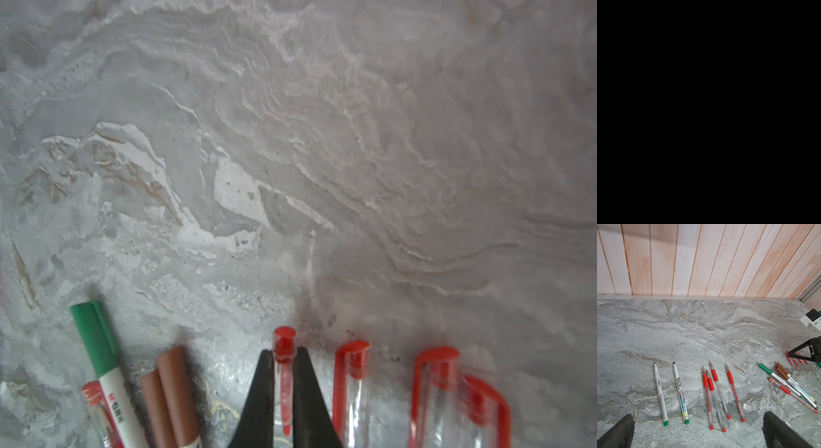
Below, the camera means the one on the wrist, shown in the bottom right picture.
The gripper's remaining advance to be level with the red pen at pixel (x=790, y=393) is 21 cm.
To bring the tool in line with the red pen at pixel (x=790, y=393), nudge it right.
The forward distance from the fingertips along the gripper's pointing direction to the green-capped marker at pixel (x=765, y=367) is 26 cm.
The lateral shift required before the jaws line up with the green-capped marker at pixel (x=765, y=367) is 21 cm right.
